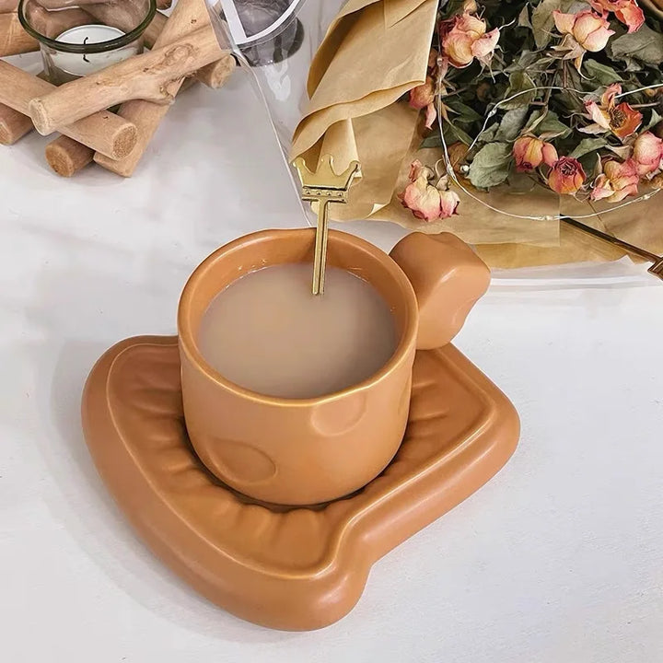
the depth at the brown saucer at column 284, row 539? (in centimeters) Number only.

53

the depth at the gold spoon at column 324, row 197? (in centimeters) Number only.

55

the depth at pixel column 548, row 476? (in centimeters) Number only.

58

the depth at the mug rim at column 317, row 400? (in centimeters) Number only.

50

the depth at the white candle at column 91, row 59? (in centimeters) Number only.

72

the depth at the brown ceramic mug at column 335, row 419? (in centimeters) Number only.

51

